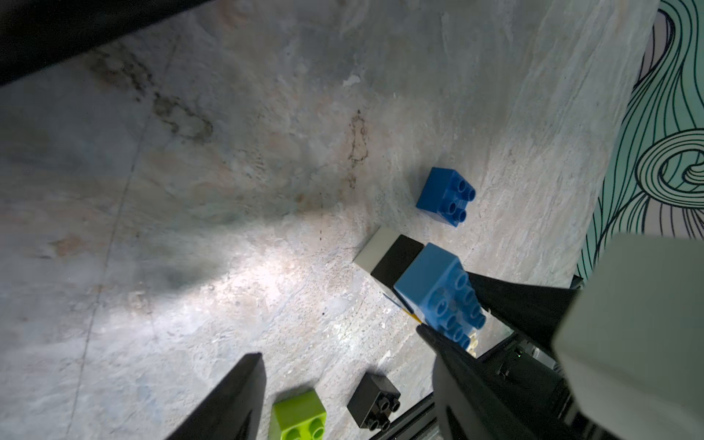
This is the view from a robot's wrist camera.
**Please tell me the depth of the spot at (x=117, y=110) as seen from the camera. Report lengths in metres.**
Roughly 0.09 metres.

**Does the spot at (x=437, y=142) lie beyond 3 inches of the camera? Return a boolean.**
True

